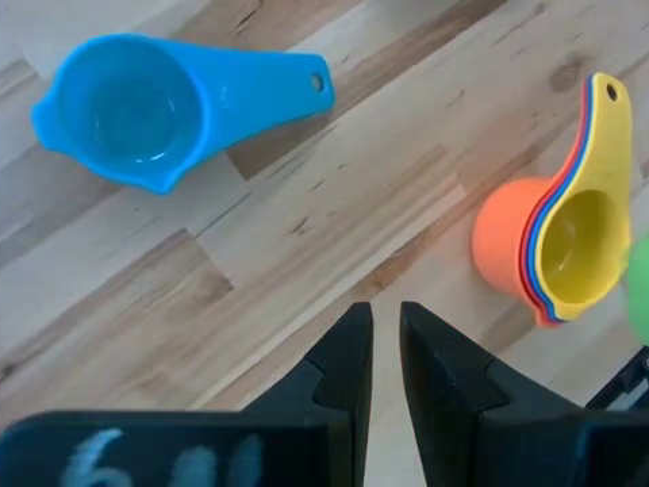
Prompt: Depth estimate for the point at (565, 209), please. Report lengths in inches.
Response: 10 inches

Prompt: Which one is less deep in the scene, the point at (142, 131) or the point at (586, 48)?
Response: the point at (142, 131)

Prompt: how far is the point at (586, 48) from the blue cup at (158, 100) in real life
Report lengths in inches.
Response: 11 inches

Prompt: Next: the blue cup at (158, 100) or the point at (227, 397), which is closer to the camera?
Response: the blue cup at (158, 100)

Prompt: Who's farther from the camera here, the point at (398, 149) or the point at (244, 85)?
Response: the point at (398, 149)

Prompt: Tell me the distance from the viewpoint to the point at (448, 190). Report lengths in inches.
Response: 11 inches

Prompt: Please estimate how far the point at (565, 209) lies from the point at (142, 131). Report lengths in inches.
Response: 10 inches

